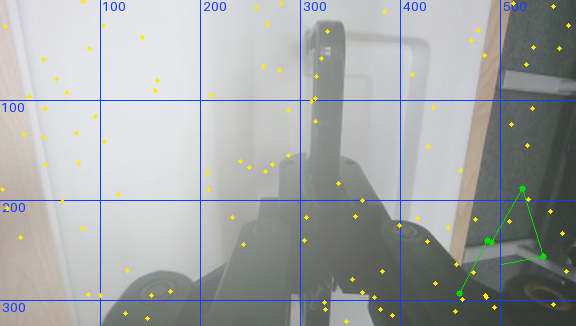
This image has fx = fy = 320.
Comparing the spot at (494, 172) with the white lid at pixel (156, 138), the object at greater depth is the spot at (494, 172).
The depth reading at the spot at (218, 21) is two hundred forty-two millimetres.
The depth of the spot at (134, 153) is two hundred forty-four millimetres.
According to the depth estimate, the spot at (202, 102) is two hundred fifty-three millimetres from the camera.
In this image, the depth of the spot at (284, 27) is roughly two hundred sixty-one millimetres.
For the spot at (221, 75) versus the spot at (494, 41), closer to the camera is the spot at (221, 75).
